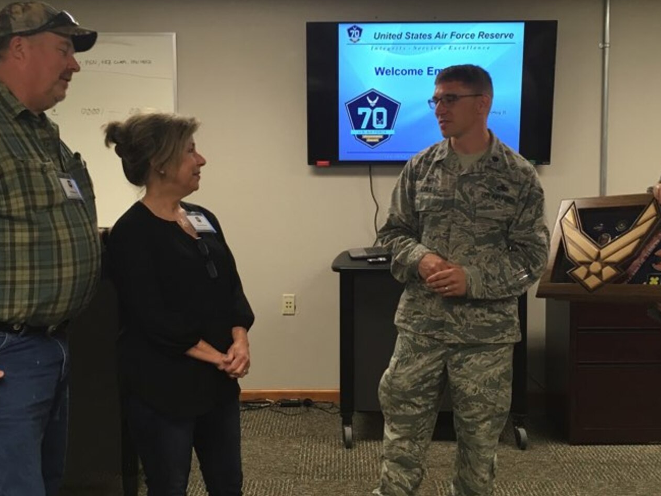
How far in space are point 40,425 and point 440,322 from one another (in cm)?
110

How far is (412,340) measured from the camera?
207 cm

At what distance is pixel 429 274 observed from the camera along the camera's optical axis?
76.7 inches

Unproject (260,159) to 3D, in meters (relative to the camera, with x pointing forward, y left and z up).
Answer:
(3.76, 0.39, 0.50)

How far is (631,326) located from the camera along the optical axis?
3.17 m

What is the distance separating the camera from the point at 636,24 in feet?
11.8

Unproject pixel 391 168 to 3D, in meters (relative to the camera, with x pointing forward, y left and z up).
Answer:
(3.73, -0.34, 0.44)

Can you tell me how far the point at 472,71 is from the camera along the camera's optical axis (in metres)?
1.93

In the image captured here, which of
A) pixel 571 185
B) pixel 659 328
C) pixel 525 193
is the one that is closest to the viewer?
pixel 525 193

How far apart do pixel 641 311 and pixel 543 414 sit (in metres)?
0.82

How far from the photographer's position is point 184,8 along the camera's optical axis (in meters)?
3.63

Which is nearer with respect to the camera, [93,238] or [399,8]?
[93,238]

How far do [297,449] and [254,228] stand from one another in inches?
48.6

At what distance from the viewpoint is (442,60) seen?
3.54m

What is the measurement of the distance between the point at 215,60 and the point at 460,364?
2.38 m

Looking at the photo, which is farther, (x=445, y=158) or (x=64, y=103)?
(x=64, y=103)

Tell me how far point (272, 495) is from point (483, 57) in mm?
2374

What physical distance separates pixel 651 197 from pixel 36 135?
171cm

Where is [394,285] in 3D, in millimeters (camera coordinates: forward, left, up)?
(3424, -325, -187)

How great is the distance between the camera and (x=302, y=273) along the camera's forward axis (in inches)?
151

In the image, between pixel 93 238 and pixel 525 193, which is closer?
pixel 93 238

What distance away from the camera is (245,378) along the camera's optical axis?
3.92m

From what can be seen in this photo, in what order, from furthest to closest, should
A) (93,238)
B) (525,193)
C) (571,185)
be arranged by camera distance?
(571,185)
(525,193)
(93,238)
